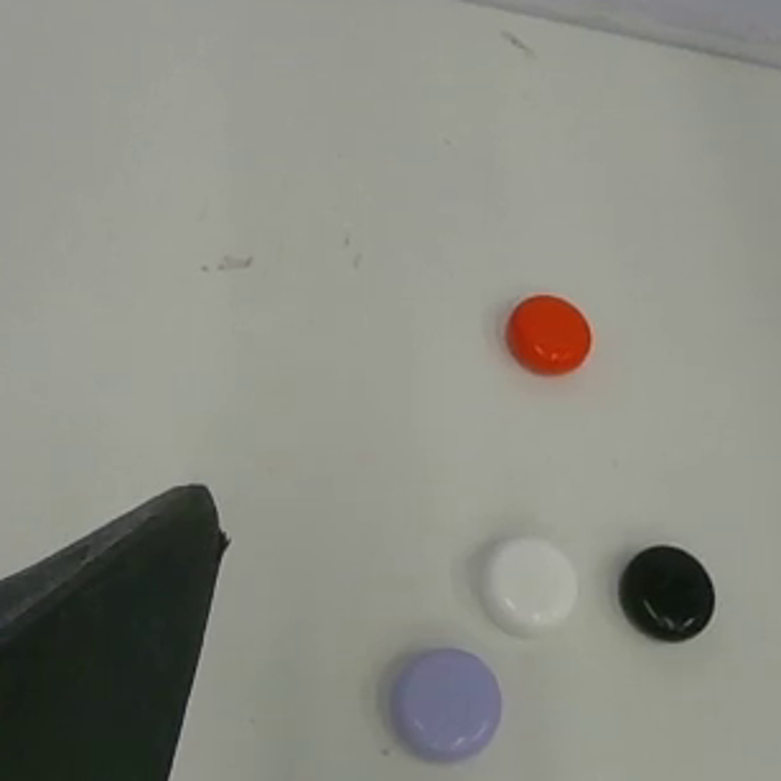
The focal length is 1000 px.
The real width of the small round red disc at x=545, y=334 is roughly 4.7 centimeters.
The camera's distance to the small round red disc at x=545, y=334 comes out to 55.7 centimeters.
